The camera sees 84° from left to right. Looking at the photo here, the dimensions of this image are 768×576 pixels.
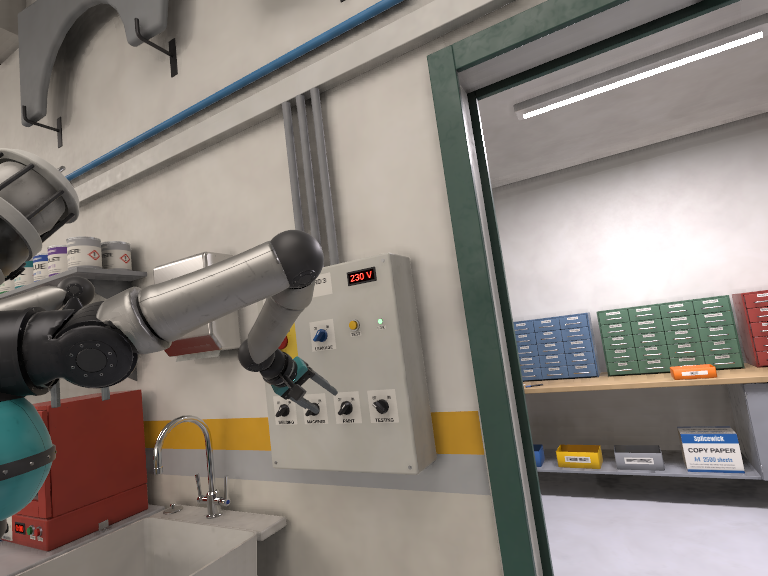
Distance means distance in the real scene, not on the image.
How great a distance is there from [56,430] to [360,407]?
109.9cm

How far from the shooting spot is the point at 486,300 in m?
1.090

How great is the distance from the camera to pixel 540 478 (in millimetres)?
3752

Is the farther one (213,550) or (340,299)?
(213,550)

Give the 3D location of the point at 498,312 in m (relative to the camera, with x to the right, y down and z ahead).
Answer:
(0.325, 0.070, 1.222)

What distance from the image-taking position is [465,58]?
1140 millimetres

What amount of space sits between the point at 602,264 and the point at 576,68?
1.928 meters

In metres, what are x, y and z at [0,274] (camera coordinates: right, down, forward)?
(-0.518, -0.018, 0.582)

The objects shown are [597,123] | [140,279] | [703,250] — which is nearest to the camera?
[140,279]

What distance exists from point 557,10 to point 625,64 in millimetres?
1705

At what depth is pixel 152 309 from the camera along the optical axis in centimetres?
57.8

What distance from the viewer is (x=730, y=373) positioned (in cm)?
290.9

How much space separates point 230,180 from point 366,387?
95.9 cm

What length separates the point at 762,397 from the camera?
2.706 m

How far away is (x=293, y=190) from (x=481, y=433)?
918mm

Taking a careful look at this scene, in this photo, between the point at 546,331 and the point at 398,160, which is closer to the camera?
the point at 398,160

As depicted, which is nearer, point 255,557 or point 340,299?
point 340,299

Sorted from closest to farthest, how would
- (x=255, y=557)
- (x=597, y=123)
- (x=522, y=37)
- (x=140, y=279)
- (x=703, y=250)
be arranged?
(x=522, y=37) → (x=255, y=557) → (x=140, y=279) → (x=597, y=123) → (x=703, y=250)

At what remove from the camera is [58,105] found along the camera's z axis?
2233 millimetres

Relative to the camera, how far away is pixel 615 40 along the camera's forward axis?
3.719 ft

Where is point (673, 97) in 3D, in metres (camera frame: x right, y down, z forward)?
(1.902, -1.251, 2.827)

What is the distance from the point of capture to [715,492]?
3063 millimetres

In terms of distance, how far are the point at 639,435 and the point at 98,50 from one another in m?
4.484
